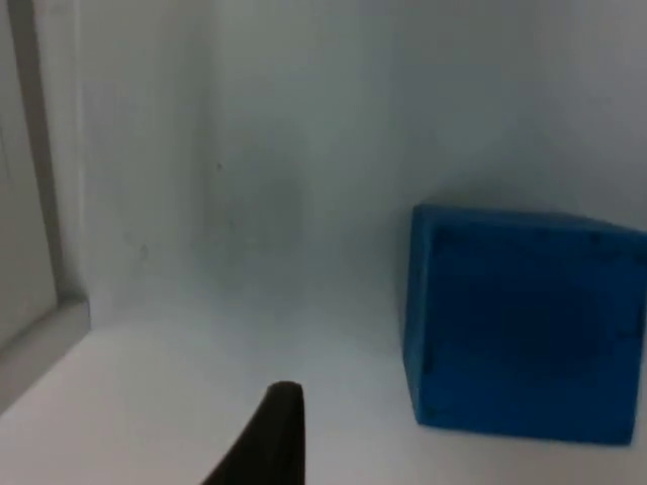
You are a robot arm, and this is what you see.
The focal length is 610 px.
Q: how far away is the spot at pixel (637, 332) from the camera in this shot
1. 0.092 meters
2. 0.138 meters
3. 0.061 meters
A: 2. 0.138 meters
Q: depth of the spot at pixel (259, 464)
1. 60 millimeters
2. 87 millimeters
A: 2. 87 millimeters
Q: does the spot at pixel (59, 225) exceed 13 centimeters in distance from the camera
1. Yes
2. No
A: 1. Yes
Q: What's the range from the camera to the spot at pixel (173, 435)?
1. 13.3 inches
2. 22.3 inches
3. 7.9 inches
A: 3. 7.9 inches
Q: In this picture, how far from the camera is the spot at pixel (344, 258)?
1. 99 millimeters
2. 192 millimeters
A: 2. 192 millimeters
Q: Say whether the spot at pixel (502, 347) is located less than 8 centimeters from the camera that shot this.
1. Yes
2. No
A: 2. No
